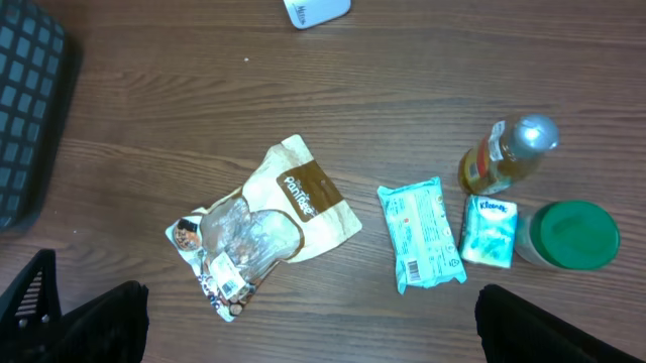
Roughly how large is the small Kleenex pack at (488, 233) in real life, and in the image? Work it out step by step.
Real span ≈ 7.5 cm
Edges: (484, 264), (494, 198)
Apparent span = sqrt((494 - 484)^2 + (264 - 198)^2) = 67 px
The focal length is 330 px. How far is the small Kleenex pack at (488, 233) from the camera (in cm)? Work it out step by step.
Distance = focal length * real span / apparent span = 330 * 7.5 / 67 = 36.9 cm
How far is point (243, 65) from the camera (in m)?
0.498
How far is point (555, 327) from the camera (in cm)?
6.7
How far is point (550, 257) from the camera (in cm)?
30.6
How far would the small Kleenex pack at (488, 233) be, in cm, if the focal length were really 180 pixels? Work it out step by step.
Distance = focal length * real span / apparent span = 180 * 7.5 / 67 = 20.1 cm
